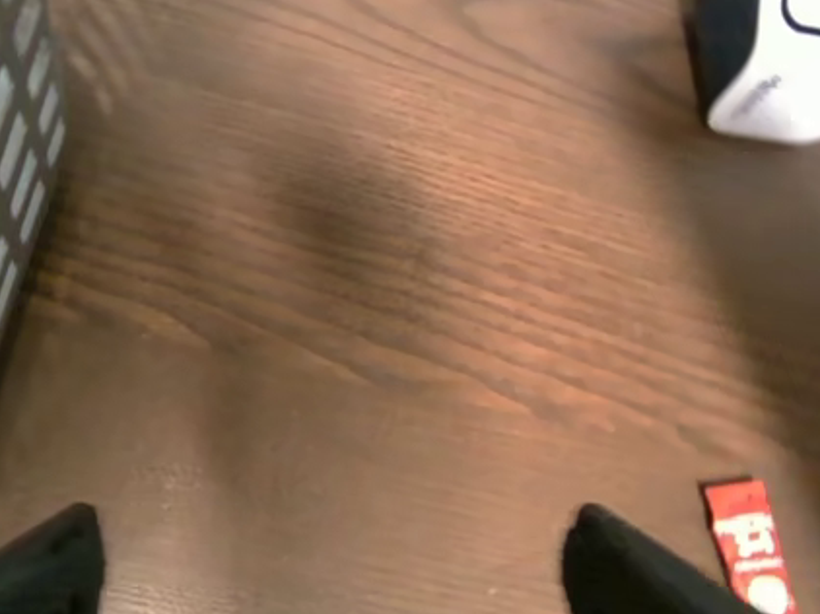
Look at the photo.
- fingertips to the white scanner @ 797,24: 16 in.
